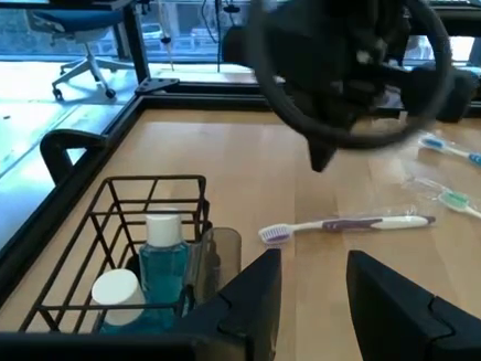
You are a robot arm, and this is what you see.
If the image were rotated 90 degrees counterclockwise, would the white cap @ x=162, y=222 be above or below the blue toothbrush @ x=429, y=141?
1. above 2. below
Answer: 2.
Suppose the blue toothbrush @ x=429, y=141 stays put and the white cap @ x=162, y=222 is blown away from it. Would the white cap @ x=162, y=222 drift to the right in the photo?
1. yes 2. no
Answer: 2.
Taking image rows numbered from the bottom, is the row of the white cap @ x=162, y=222 minus the row of the blue toothbrush @ x=429, y=141 positive or negative?
1. negative 2. positive
Answer: 1.
